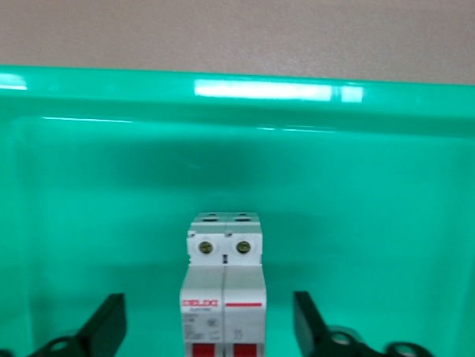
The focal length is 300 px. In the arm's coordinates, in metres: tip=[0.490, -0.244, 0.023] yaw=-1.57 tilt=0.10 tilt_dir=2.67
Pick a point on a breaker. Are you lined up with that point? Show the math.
Breaker: pixel (223, 305)
Where the gripper would land: (209, 299)
Gap right in the image ≈ 0.010 m
Gap up in the image ≈ 0.020 m
Image right, in the arm's axes = (cos(yaw), sin(yaw)) = (cos(-1.57), sin(-1.57)) = (0.001, -1.000)
Image up, in the arm's axes = (-sin(yaw), cos(yaw)) = (1.000, 0.001)
Move = gap right × image right + gap up × image up = 0.010 × (0.001, -1.000) + 0.020 × (1.000, 0.001) = (0.020, -0.010) m
Target = tip + move = (0.490, -0.244) + (0.020, -0.010) = (0.510, -0.254) m
Distance to move = √(0.020² + (-0.010)²) = 0.022 m
Lined up (within 0.02 m)? 0.022 ≥ 0.02, so no
